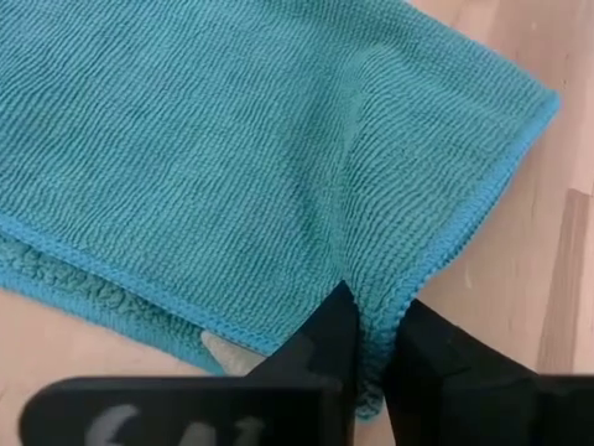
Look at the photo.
In this picture, how far from the camera is the surface at x=21, y=238, in millimetres? Answer in JSON. Answer: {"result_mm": 123}
In this picture, how far from the camera is the surface at x=120, y=31, in millimetres? Answer in JSON. Answer: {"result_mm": 142}
In this picture, how far from the camera is the surface at x=199, y=296, in millimetres? Answer in JSON. Answer: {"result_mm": 119}
In this picture, how far from the camera is the surface at x=474, y=99, in millimetres? Answer in JSON. Answer: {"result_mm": 134}
In this picture, how far from the camera is the surface at x=241, y=162, in millimetres? Answer in JSON. Answer: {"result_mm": 132}
In this picture, how far from the camera is the surface at x=344, y=26, in millimetres? Answer in JSON. Answer: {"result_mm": 144}
I want to know how far the surface at x=258, y=286 is from the camera. Measure in millimetres. Answer in JSON. Answer: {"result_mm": 121}
Checking: how far is the surface at x=241, y=162 from the surface at x=344, y=26, in millimetres? Answer in JSON. Answer: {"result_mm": 63}
